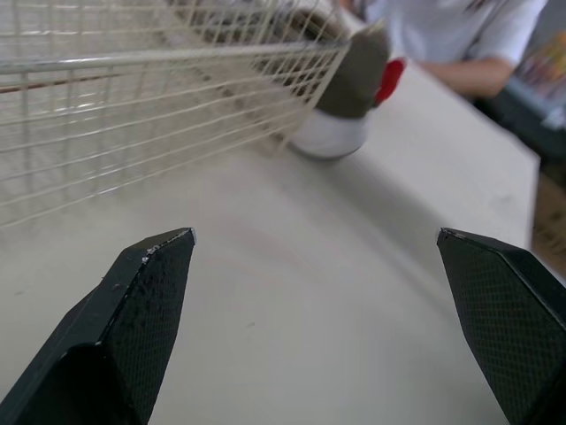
depth offset the spot at pixel (494,33) relative to the spot at pixel (143,343) (millimeters) = 733
the spot at pixel (392,235) camera depth (millimeters) = 289
dist the spot at pixel (143,343) to the spot at pixel (405,202) (millimeters) = 301
the spot at pixel (176,165) camera depth (millimeters) = 225
Euclidean distance the spot at pixel (176,165) to the spot at pixel (392,235) (millimeters) = 179
the spot at pixel (345,177) depth estimate (millimeters) = 309
